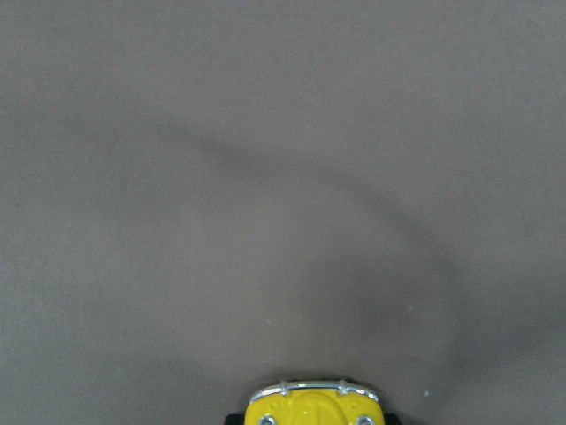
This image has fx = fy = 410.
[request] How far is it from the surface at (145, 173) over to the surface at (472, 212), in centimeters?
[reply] approximately 11cm
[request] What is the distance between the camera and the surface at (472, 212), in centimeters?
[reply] approximately 13cm
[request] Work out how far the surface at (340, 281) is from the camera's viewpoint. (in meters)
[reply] approximately 0.14m
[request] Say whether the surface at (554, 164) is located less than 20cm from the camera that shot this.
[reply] yes
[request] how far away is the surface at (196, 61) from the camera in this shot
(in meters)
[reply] approximately 0.12m
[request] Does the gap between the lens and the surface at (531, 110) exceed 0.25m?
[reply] no
